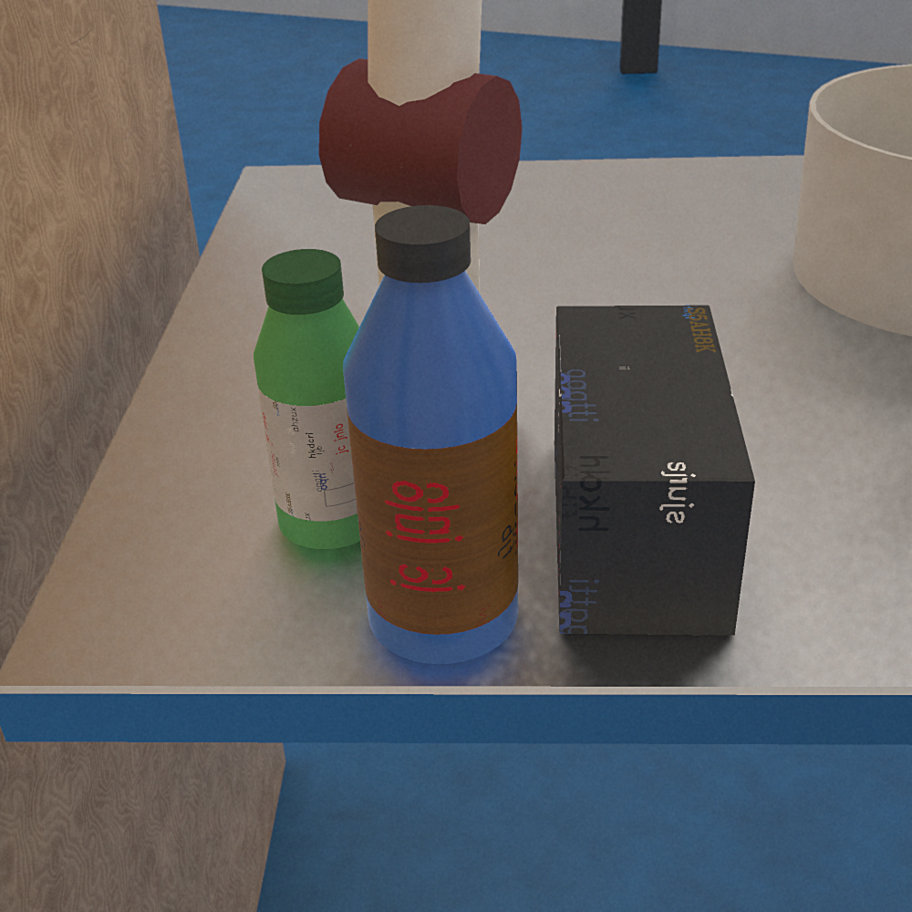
Q1. Tell me how far into the scene the surface at (762, 107) sits, measured from the camera. [centimetres] No need to be exact.
A1. 286 centimeters or so.

Q2. Can you see whether the surface at (611, 742) or the surface at (810, 16) is farther from the camera?
A2. Farther: the surface at (810, 16)

Q3. Which lies at a shorter distance from the camera: the surface at (406, 347) or the surface at (191, 279)?
A3. I'd say the surface at (406, 347).

